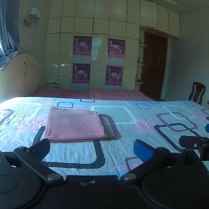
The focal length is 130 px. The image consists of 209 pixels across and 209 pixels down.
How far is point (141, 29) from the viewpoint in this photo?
9.253ft

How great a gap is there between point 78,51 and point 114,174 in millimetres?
2639

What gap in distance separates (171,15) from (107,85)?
8.774 ft

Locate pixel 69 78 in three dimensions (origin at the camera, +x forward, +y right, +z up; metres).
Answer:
(2.702, -0.758, 0.564)

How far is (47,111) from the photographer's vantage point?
2.215 feet

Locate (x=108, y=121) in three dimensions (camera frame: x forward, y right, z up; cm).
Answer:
(63.4, 1.8, -8.6)

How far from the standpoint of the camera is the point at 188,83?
2.64 metres

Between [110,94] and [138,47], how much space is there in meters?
1.51

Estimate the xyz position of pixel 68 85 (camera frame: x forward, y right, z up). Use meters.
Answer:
(2.743, -0.799, 0.413)

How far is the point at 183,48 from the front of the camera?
268.1 cm

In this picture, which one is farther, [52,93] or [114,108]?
[52,93]

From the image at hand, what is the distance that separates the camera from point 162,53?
3295mm

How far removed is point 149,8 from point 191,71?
1828 mm

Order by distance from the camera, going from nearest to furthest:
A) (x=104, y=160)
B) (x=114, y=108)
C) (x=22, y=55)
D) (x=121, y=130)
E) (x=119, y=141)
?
1. (x=104, y=160)
2. (x=119, y=141)
3. (x=121, y=130)
4. (x=114, y=108)
5. (x=22, y=55)

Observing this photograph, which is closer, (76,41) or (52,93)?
(52,93)

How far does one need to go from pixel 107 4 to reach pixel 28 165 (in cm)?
312.9

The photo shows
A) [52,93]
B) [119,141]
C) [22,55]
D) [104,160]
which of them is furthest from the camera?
[52,93]

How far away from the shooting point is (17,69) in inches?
46.21

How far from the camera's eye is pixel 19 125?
18.85 inches

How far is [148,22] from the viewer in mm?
2492

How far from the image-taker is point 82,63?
2.64 meters

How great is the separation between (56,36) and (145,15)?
2091 mm

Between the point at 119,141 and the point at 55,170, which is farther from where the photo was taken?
the point at 119,141
